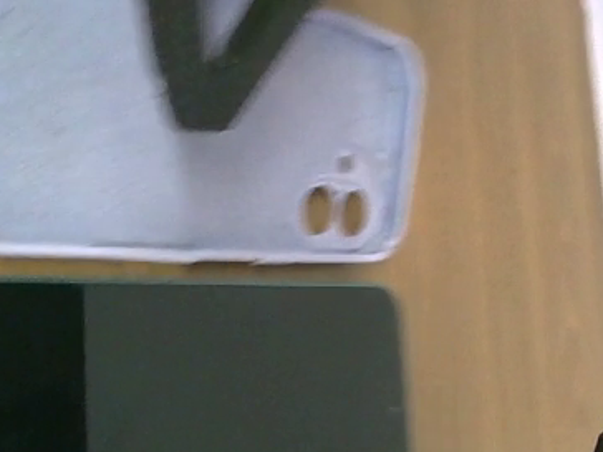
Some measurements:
**Question:** How far is the spot at pixel (x=499, y=370) from me, looking through this camera? [centimeters] Tell me briefly.
**Answer:** The range from the camera to the spot at pixel (x=499, y=370) is 28.4 centimeters.

**Question:** What's the z-distance of the spot at pixel (x=406, y=444) from the camera? [centimeters] Tell me briefly.
**Answer:** Seen from the camera, the spot at pixel (x=406, y=444) lies at a depth of 22.2 centimeters.

**Question:** Range to the spot at pixel (x=565, y=343)? [centimeters] Tell me briefly.
**Answer:** The distance from the camera to the spot at pixel (x=565, y=343) is 32.8 centimeters.

**Question:** What is the depth value of the spot at pixel (x=390, y=341)? [centimeters] Tell me briefly.
**Answer:** From the viewpoint of this photo, the spot at pixel (x=390, y=341) is 22.5 centimeters away.

**Question:** Is the spot at pixel (x=35, y=158) in front of the spot at pixel (x=583, y=32), as seen from the camera?
**Answer:** Yes.

